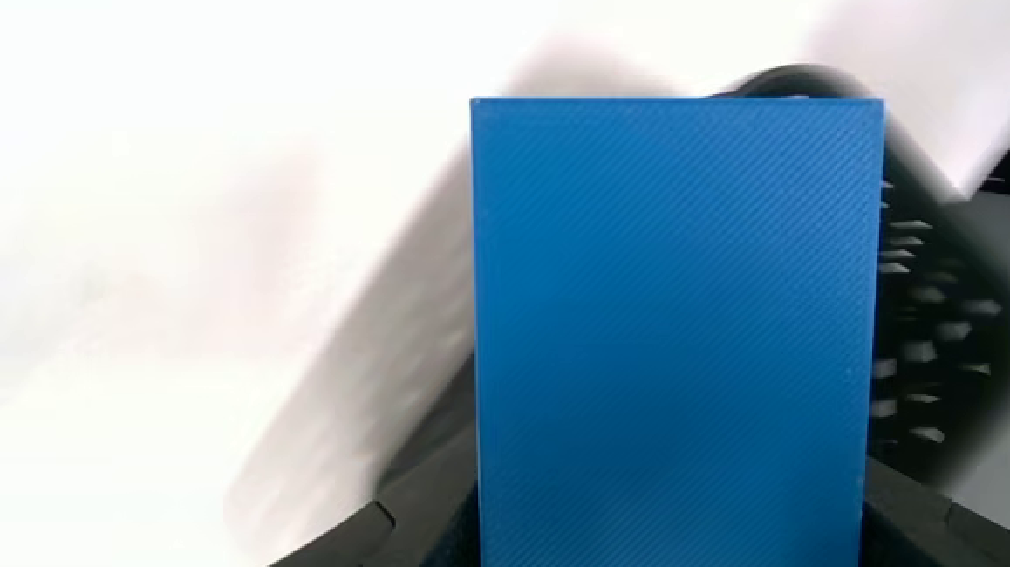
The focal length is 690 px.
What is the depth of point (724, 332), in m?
0.071
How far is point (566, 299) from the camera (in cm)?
7.1
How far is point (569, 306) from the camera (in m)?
0.071
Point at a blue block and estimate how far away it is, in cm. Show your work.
Pixel: (675, 248)
Edge pixels: (478, 422), (866, 422)
Size in the image = 866 - 478 = 388 px
Real size: about 4.0 cm
Distance = focal length * real size / size in the image = 690 * 4.0 / 388 = 7.1 cm
